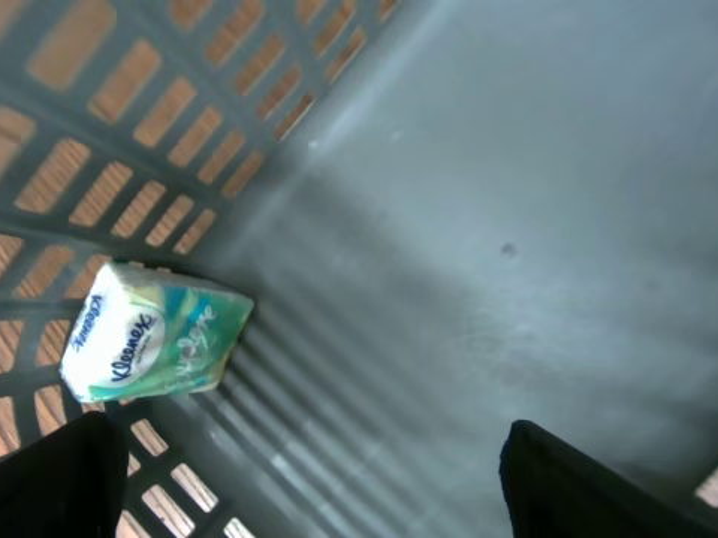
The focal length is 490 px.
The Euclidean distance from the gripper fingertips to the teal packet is 0.12 m.
